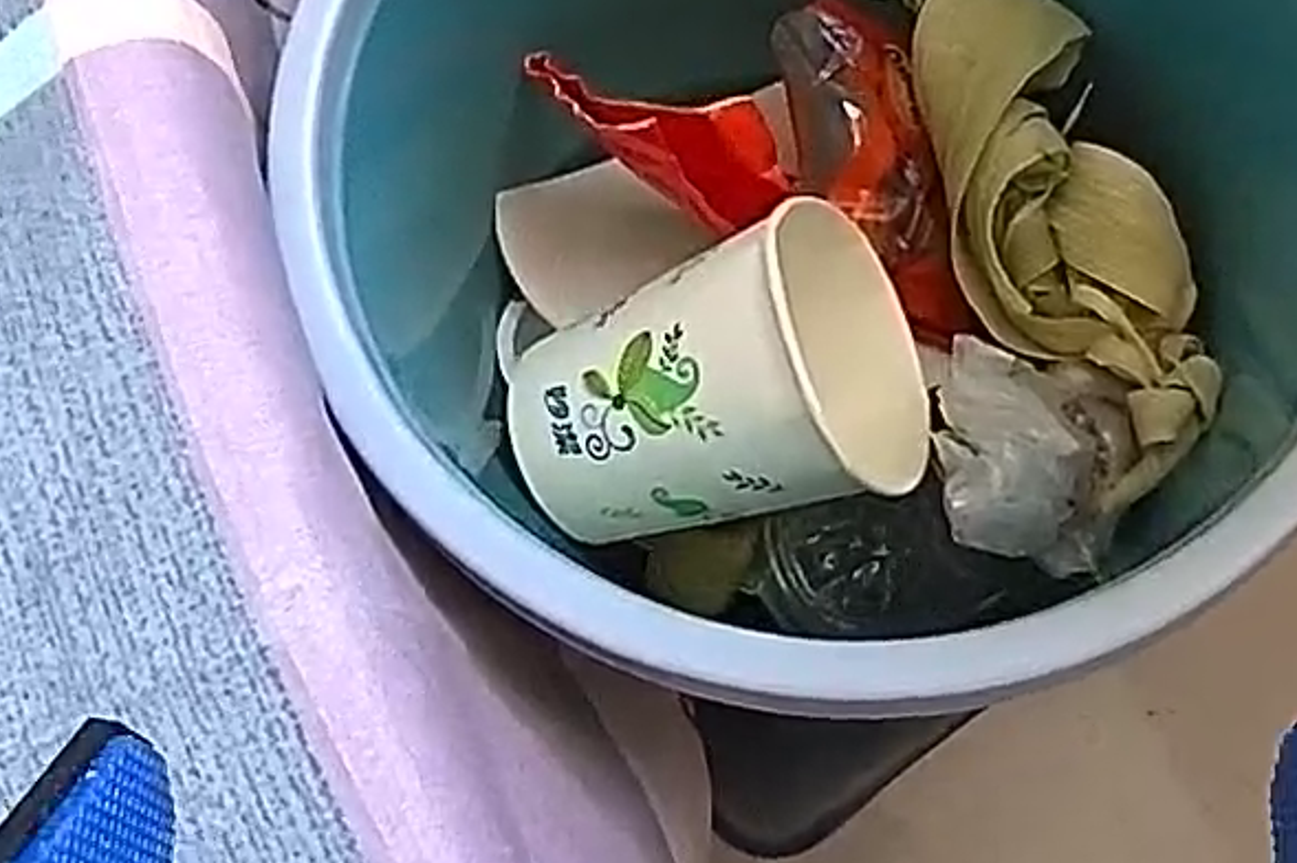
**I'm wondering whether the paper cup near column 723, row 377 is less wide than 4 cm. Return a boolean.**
False

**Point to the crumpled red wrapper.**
column 690, row 146

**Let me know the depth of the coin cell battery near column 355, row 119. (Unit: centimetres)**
I don't see a coin cell battery.

